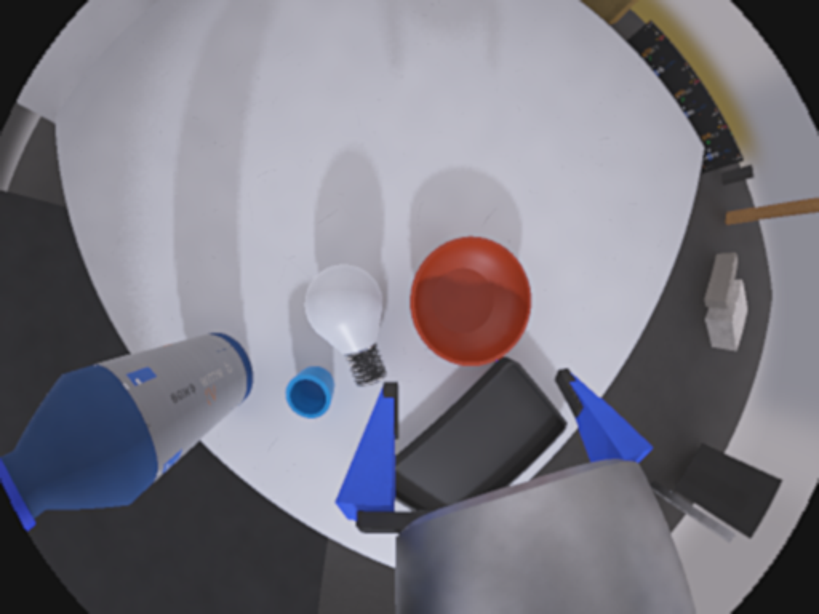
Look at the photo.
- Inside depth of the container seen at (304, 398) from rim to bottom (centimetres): 2.8 centimeters
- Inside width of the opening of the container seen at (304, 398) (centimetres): 2.8 centimeters
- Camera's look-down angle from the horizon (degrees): 83 degrees
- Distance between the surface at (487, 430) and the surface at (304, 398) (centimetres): 16.5 centimeters
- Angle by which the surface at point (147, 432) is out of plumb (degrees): 0 degrees
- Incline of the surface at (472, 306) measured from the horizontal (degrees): 0 degrees
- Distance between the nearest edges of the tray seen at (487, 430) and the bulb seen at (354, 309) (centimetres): 6.8 centimeters
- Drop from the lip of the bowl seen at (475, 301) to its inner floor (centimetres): 2.8 centimeters
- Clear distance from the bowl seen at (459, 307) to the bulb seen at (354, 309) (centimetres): 1.9 centimeters
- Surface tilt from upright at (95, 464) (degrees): 27 degrees
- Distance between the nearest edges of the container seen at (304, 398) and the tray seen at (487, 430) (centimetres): 8.0 centimeters
